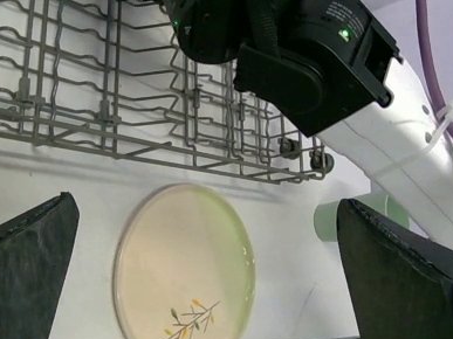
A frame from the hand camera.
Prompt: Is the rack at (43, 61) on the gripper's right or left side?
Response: Easy: left.

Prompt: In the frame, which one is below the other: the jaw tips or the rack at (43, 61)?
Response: In the frame, the jaw tips are below the rack at (43, 61).

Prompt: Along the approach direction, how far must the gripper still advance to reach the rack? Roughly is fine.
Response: 10 inches in the pointing direction.

